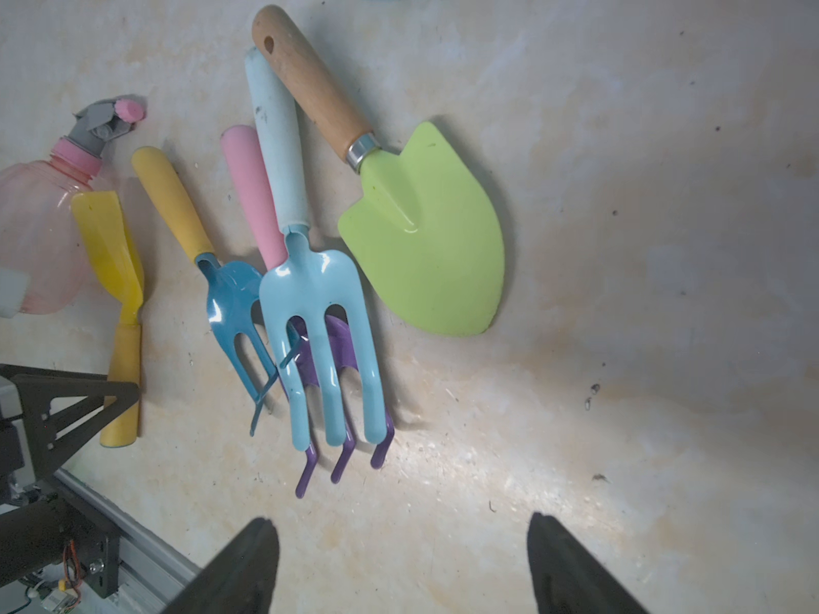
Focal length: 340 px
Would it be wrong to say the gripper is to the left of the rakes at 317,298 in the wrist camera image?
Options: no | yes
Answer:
yes
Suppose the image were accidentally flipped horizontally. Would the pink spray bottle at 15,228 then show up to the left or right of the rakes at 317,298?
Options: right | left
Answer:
right
